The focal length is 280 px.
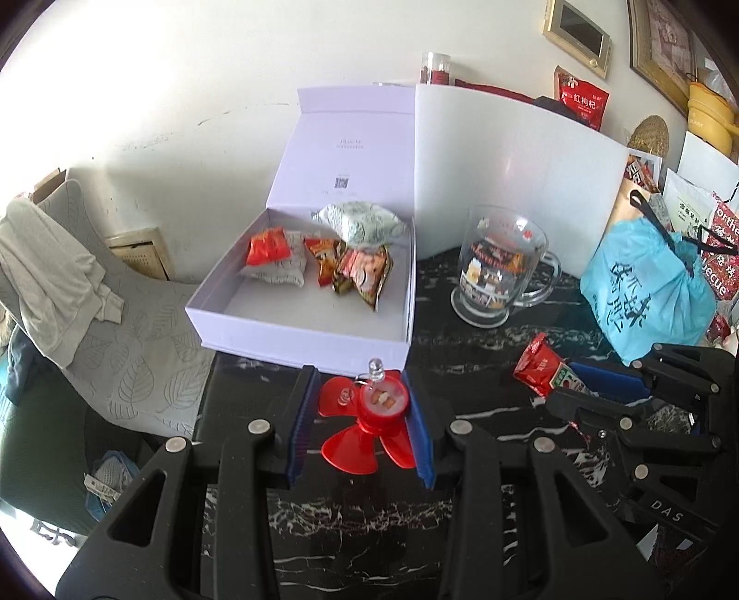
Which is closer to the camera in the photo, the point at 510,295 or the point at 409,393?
the point at 409,393

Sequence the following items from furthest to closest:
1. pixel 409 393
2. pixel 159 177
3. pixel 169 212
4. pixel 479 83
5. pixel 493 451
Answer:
pixel 169 212
pixel 159 177
pixel 479 83
pixel 409 393
pixel 493 451

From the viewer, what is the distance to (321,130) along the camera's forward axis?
43.6 centimetres

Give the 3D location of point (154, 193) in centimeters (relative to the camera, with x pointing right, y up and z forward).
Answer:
(-58.9, 29.5, 61.4)

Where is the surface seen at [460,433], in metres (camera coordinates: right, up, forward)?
(0.030, -0.041, 0.074)

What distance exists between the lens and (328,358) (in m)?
0.26

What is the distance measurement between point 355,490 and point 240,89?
0.73 meters

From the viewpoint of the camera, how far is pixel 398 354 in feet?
0.77

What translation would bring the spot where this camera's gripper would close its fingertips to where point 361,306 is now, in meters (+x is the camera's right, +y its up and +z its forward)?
(0.001, 0.023, 0.202)

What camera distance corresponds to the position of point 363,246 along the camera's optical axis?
0.997 feet

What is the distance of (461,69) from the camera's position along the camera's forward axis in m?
0.44

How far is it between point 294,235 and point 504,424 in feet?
1.10

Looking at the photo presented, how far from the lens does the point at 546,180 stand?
33.2cm

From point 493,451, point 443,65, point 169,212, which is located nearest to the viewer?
point 493,451

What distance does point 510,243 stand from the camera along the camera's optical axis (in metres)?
0.30

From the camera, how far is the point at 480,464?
61 mm

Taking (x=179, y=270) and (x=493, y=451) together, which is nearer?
(x=493, y=451)

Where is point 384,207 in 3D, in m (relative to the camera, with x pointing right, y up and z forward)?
(0.034, 0.126, 0.387)

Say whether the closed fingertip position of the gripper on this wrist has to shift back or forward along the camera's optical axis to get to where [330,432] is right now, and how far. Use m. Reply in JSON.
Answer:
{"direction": "forward", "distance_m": 0.096}

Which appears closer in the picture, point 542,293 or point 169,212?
point 542,293

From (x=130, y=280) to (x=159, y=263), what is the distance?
120mm

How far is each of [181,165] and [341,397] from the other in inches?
29.81

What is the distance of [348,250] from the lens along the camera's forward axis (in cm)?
32.6

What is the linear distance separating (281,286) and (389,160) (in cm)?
25.2

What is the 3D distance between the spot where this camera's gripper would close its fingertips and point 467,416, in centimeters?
16.4

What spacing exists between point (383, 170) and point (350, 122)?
0.13 metres

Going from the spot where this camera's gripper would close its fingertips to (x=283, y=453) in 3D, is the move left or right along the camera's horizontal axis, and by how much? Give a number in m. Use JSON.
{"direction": "left", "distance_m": 0.022}
